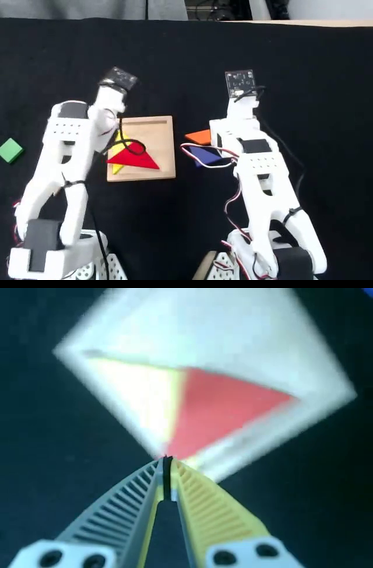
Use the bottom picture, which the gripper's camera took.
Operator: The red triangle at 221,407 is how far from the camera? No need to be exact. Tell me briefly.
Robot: Its depth is about 17 cm.
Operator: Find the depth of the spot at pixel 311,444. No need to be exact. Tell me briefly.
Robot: Its depth is about 17 cm.
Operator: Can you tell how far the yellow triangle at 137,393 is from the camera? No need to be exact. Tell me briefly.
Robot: 17 cm or so.
